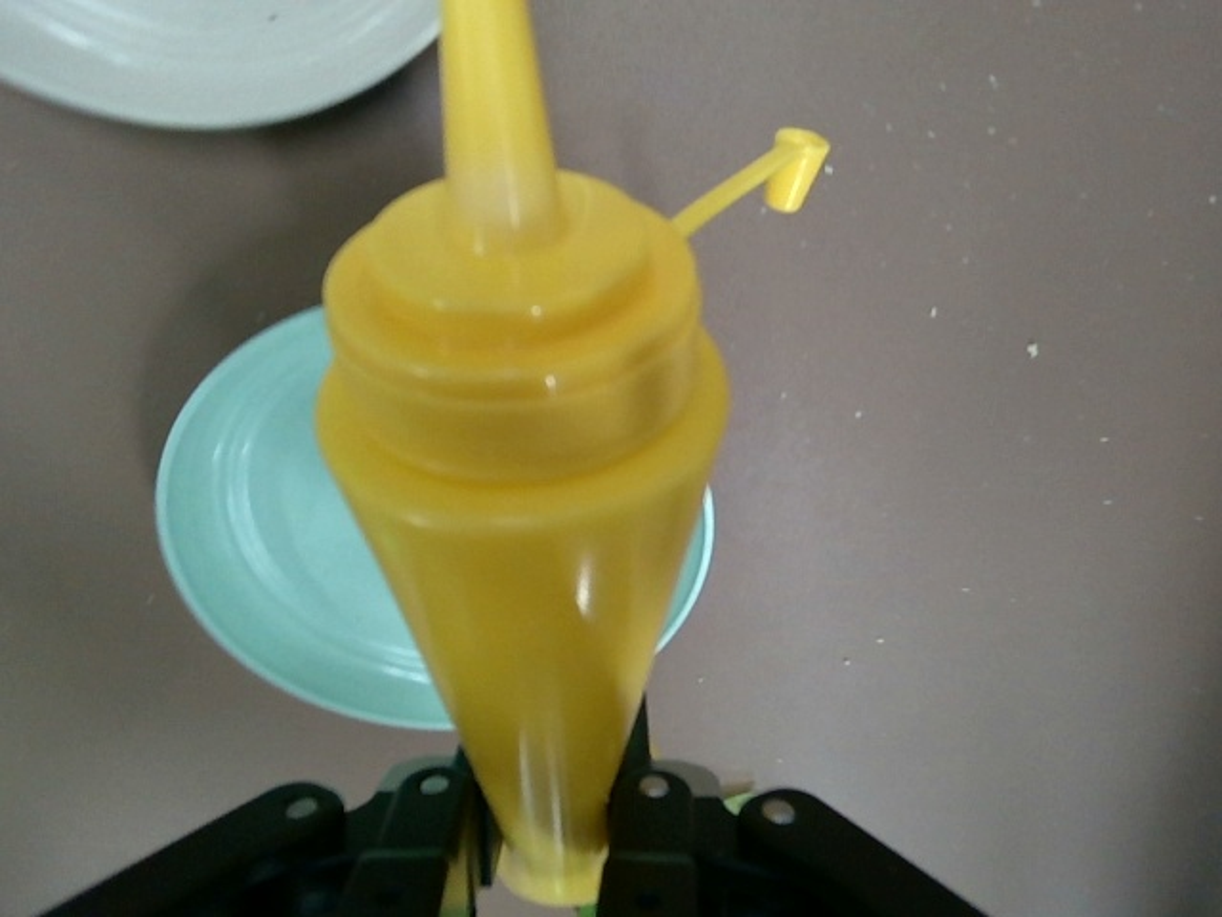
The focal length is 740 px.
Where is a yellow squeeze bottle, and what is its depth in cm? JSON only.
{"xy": [524, 396], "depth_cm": 5.9}
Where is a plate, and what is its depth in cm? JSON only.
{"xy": [273, 568], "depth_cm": 29.1}
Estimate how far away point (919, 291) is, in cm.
26.4
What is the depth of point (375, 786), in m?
0.386
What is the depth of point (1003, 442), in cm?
30.3
